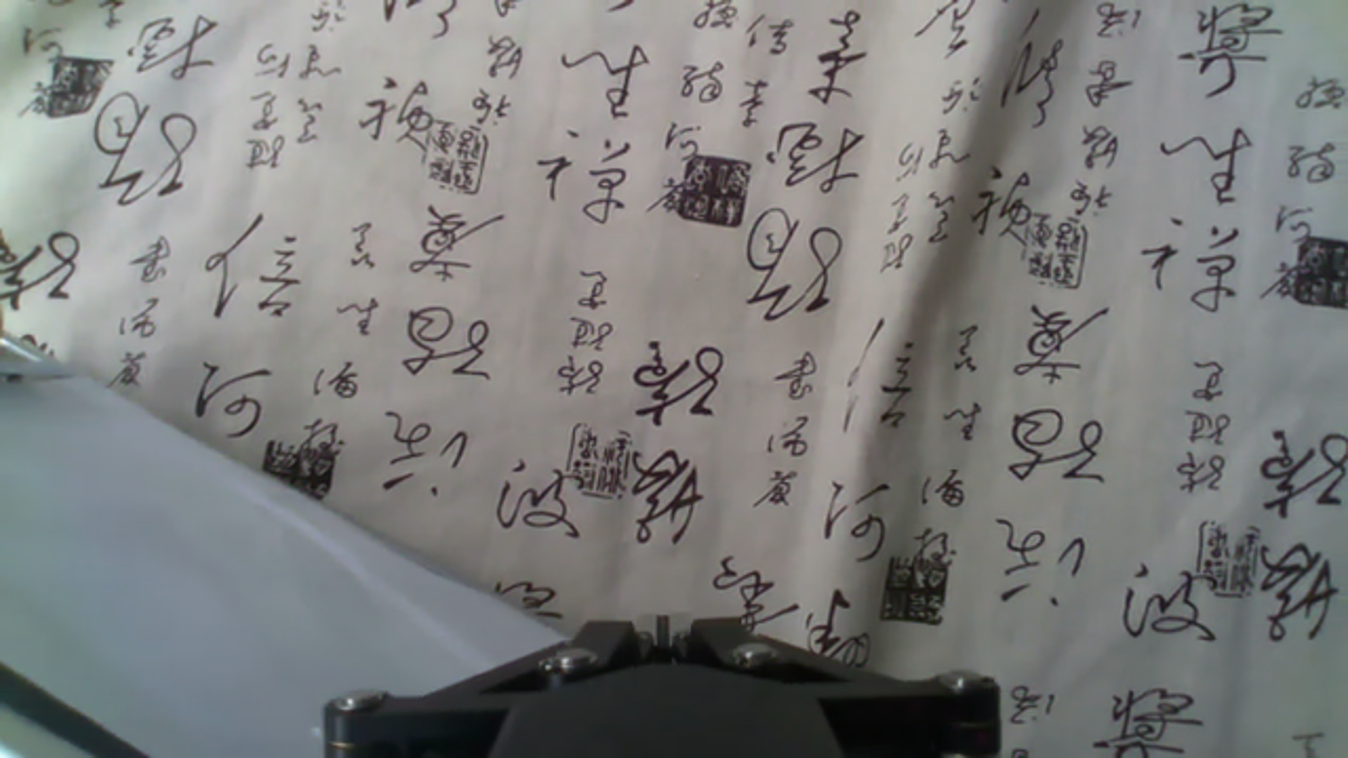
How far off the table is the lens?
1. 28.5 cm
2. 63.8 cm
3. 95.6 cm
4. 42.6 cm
4

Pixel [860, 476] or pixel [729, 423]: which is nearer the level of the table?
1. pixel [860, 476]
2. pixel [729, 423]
2

